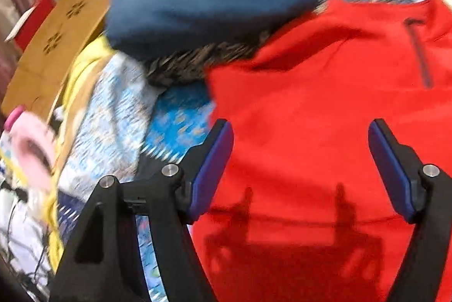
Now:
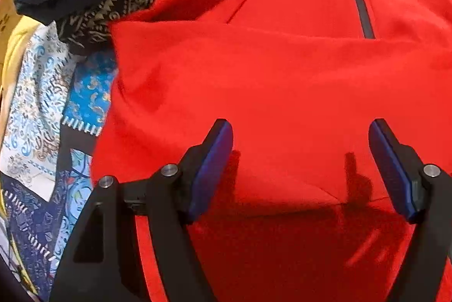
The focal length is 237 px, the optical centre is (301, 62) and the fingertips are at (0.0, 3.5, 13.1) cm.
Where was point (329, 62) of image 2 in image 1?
[395, 108]
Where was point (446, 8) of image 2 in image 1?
out of view
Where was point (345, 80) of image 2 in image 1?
[406, 123]
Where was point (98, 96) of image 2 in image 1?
[187, 130]
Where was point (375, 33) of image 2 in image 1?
[432, 83]
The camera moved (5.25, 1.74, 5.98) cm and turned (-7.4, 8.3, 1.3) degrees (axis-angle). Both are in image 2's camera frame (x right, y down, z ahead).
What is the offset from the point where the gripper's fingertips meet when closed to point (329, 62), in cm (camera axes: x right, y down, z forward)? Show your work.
In image 1: (395, 108)
Lens distortion: too large to triangulate
Depth ≈ 20.8 cm
Right of the camera = (x - centre x) · depth / focal length = (329 - 301) · 20.8 / 237 = 2.5 cm
Down from the camera = (y - centre y) · depth / focal length = (62 - 62) · 20.8 / 237 = 0.0 cm
From the fingertips = (right, down, depth) - fingertips = (2.5, 0.0, 20.8) - (0.0, 3.5, 13.1) = (2.5, -3.5, 7.7) cm
Between the fingers? no
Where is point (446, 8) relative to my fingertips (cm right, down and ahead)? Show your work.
In image 1: out of view, so can't triangulate
Depth ≈ 25.5 cm
Right of the camera ≈ 18.4 cm
Down from the camera ≈ -6.9 cm
From the fingertips = (right, down, depth) - fingertips = (18.4, -6.9, 25.5) - (0.0, 3.5, 13.1) = (18.4, -10.4, 12.4) cm
Between the fingers? no
